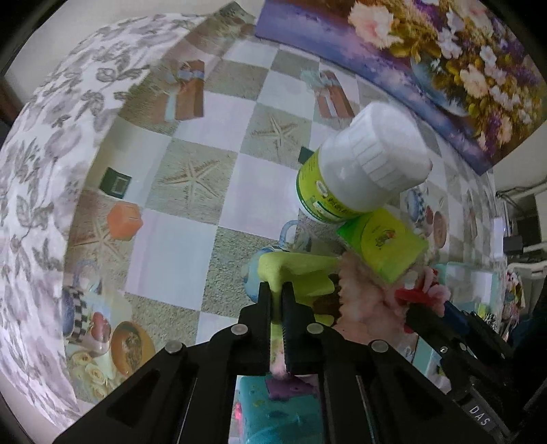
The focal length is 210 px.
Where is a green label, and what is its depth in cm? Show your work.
Pixel: (316, 198)
Edges: (302, 166), (340, 222)
Size in the image = √((340 − 302)² + (222 − 166)²) = 68 px
Physical size ≈ 5.0 cm
Distance = focal length × physical size / size in the image = 210 × 5.0 / 68 = 15.4 cm
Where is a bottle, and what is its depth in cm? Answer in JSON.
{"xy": [378, 157], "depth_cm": 8.3}
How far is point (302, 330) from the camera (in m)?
0.081
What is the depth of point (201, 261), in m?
0.150
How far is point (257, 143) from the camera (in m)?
0.175
